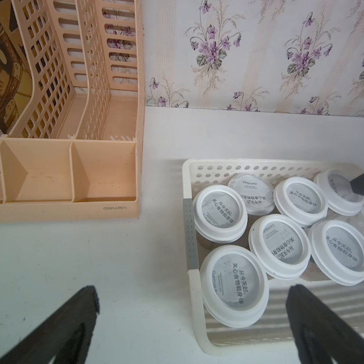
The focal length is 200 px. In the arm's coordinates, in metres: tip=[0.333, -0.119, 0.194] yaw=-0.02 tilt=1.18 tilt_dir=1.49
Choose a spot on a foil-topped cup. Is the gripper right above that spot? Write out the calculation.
Foil-topped cup: at (251, 193)
Going straight down, the gripper lands at: (171, 336)
Offset right in the picture ≈ 0.103 m
Offset up in the picture ≈ 0.157 m
Picture right, in the arm's axes = (cos(yaw), sin(yaw)) = (cos(-0.02), sin(-0.02)) = (1.000, -0.020)
Picture up, in the arm's axes = (-sin(yaw), cos(yaw)) = (0.020, 1.000)
Move = offset right × picture right + offset up × picture up = 0.103 × (1.000, -0.020) + 0.157 × (0.020, 1.000) = (0.106, 0.155) m
New position = tip + move = (0.333, -0.119) + (0.106, 0.155) = (0.439, 0.036) m
Distance to move = √(0.106² + 0.155²) = 0.188 m
Lined up (within 0.02 m)? 0.188 ≥ 0.02, so no
